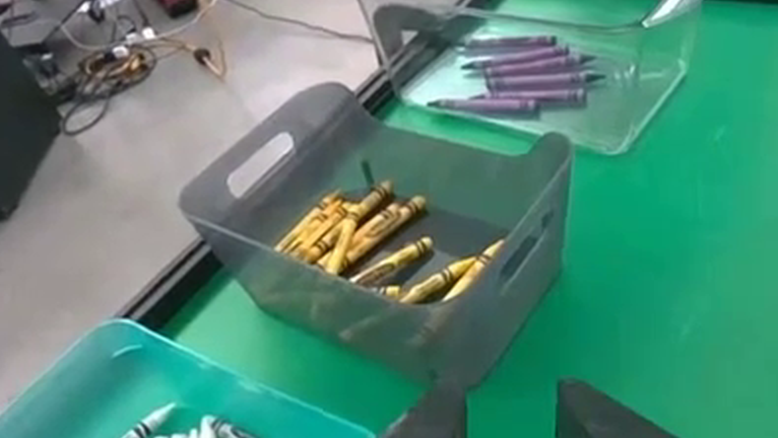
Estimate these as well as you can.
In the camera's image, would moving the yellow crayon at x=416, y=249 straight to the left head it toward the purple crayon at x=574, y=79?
No.
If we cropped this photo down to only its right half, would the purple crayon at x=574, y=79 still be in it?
Yes.
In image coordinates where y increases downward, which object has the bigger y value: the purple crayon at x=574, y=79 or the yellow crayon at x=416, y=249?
The yellow crayon.
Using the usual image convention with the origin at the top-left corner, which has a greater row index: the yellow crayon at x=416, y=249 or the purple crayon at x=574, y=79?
The yellow crayon.
